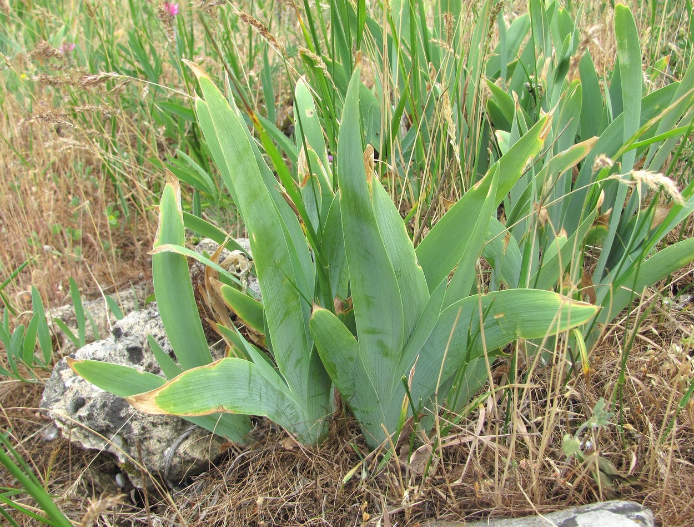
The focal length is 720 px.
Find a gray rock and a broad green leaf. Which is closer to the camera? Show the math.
Gray rock: pixel (120, 418), depth ≈ 57.6 cm
Broad green leaf: pixel (271, 264), depth ≈ 46.8 cm
Depths: 46.8 < 57.6
Closer: broad green leaf
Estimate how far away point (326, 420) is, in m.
0.535
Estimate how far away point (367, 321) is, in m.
0.463
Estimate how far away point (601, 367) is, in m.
0.541
